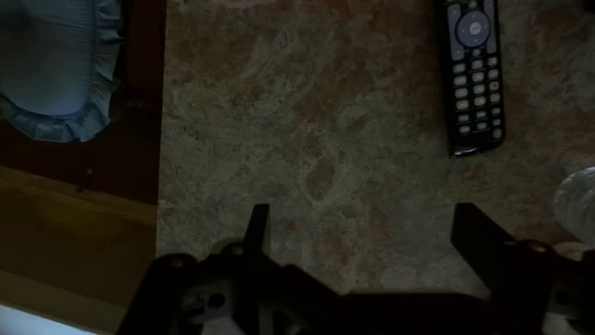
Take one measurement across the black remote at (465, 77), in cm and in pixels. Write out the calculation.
Real size ≈ 4.6 cm
Opposite edges: (442, 79), (501, 74)
Apparent size = √((501 − 442)² + (79 − 74)²) = 59 px
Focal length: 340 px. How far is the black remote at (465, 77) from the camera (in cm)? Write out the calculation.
Distance = focal length × real size ÷ apparent size = 340 × 4.6 ÷ 59 = 26.5 cm
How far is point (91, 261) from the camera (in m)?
0.735
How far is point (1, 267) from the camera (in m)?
0.670
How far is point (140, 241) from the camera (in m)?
0.833
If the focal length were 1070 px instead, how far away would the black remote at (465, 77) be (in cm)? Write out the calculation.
Distance = focal length × real size ÷ apparent size = 1070 × 4.6 ÷ 59 = 83.4 cm
